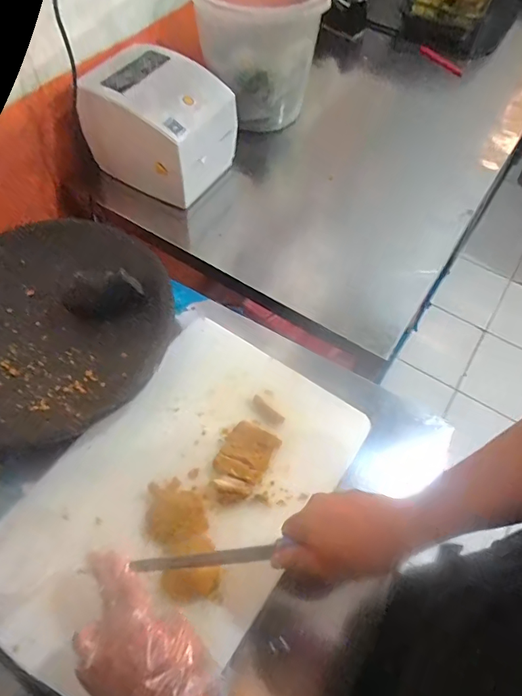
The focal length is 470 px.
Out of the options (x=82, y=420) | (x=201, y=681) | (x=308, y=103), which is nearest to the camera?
(x=201, y=681)

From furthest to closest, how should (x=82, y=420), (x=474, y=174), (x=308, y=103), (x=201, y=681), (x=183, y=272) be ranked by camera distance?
(x=474, y=174) → (x=308, y=103) → (x=183, y=272) → (x=82, y=420) → (x=201, y=681)

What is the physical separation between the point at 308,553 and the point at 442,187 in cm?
148.1

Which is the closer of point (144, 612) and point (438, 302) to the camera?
point (144, 612)

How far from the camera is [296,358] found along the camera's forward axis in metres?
0.698

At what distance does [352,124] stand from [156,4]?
732mm

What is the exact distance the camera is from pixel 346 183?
5.198ft

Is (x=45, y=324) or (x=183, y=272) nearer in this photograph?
(x=45, y=324)

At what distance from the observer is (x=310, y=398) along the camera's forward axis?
0.623 metres

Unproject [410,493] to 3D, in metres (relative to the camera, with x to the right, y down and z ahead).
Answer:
(0.227, 0.220, 0.705)

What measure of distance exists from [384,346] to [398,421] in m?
1.104

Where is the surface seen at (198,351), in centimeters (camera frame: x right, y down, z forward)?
(-8.9, 0.5, 66.3)

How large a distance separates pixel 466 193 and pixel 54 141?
129.9 cm

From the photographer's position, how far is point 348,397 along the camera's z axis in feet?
2.261

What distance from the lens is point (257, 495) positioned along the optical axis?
55.9 centimetres

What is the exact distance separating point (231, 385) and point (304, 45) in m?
0.665

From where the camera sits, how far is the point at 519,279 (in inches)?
70.79

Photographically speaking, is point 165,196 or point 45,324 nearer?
point 45,324

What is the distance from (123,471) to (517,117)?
46.06 inches

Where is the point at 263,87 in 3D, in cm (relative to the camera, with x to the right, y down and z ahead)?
(0.5, -47.9, 85.7)

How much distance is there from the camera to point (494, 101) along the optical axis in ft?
3.769

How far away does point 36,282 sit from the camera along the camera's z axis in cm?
66.5

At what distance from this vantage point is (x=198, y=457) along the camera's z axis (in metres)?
0.590
